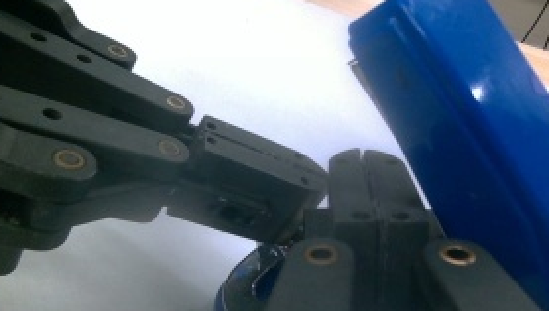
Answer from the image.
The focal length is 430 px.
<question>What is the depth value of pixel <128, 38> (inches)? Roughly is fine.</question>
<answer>around 12 inches</answer>
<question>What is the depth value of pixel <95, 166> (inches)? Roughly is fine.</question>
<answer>around 3 inches</answer>
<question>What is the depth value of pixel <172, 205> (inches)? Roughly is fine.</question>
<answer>around 4 inches</answer>
